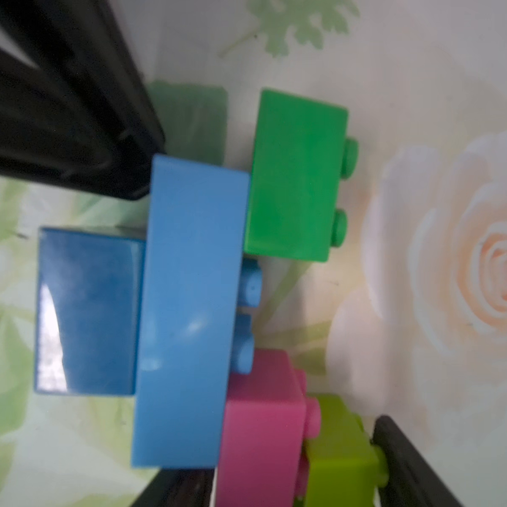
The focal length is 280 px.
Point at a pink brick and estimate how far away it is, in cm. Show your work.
Position in the image: (261, 434)
Edges: (223, 425), (306, 436)
Apparent size = sqrt((306 - 223)^2 + (436 - 425)^2) = 84 px
True size ≈ 2.2 cm
Distance = focal length * true size / apparent size = 280 * 2.2 / 84 = 7.3 cm
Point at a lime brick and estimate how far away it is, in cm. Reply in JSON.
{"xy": [339, 456], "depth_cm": 7.9}
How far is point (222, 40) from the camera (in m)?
0.090
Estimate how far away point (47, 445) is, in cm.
9.5
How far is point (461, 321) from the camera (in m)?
0.118
